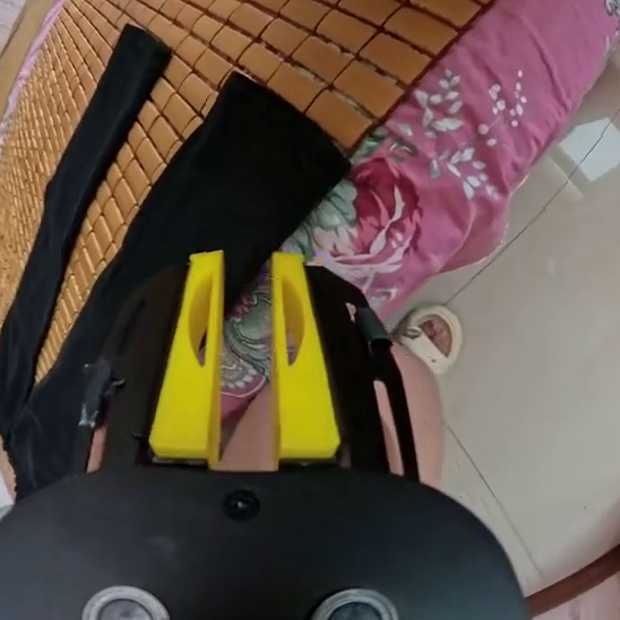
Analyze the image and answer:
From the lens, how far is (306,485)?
5.3cm

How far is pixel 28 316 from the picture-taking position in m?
0.418

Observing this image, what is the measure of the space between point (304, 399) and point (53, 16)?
3.606 feet

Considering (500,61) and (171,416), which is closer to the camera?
(171,416)

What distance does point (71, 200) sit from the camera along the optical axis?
0.302 m

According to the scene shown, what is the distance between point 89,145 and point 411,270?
0.373m

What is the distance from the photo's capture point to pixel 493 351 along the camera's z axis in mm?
706

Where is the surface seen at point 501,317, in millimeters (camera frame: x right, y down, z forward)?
(452, 31, 690)

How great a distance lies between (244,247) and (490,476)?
0.888 metres

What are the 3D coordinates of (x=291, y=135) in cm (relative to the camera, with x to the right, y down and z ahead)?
(-0.9, -11.3, 18.6)

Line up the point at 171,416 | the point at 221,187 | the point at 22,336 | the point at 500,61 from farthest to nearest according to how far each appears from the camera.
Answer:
the point at 22,336, the point at 221,187, the point at 500,61, the point at 171,416

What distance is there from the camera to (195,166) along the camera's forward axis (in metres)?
0.215

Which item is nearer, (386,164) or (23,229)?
(386,164)

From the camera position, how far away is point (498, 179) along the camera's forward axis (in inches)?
6.97

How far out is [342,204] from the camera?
18.9 cm

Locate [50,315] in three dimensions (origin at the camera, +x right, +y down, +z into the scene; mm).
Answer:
(-385, 23, 373)

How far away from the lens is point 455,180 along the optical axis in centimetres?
17.5

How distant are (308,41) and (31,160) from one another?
0.631 metres

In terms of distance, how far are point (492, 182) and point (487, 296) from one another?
1.983ft

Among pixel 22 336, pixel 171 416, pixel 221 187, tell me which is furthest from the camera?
pixel 22 336

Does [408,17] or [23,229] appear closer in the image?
[408,17]

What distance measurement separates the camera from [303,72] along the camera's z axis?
0.180m

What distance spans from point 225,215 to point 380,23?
174 mm
